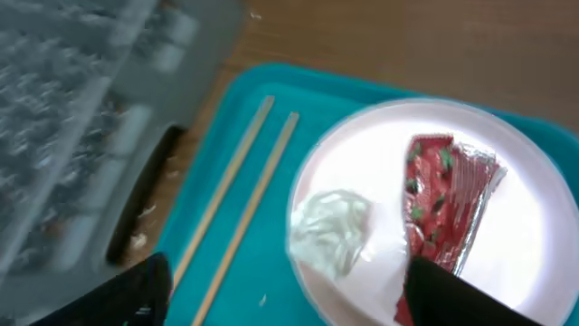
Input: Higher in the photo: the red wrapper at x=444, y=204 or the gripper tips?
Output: the red wrapper at x=444, y=204
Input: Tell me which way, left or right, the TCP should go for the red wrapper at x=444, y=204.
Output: right
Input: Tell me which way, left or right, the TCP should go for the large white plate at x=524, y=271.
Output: right
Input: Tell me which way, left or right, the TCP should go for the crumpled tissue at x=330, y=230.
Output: right
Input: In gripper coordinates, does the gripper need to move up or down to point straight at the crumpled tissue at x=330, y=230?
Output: down
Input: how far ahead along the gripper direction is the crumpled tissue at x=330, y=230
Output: 11.8 cm
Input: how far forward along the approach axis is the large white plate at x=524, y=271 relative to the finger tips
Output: 7.0 cm
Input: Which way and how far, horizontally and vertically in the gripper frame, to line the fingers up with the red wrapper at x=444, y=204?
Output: right 11.0 cm and down 4.1 cm
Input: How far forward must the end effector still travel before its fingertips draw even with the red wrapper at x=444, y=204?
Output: 10.3 cm
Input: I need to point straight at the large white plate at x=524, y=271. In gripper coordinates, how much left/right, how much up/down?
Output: right 15.3 cm and down 7.1 cm
